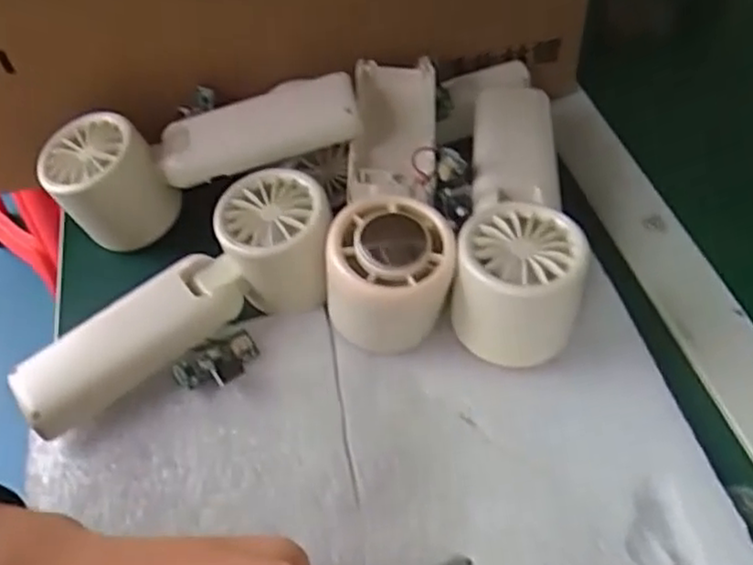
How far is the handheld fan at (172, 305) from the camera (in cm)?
33.2
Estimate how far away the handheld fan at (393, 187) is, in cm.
36.0
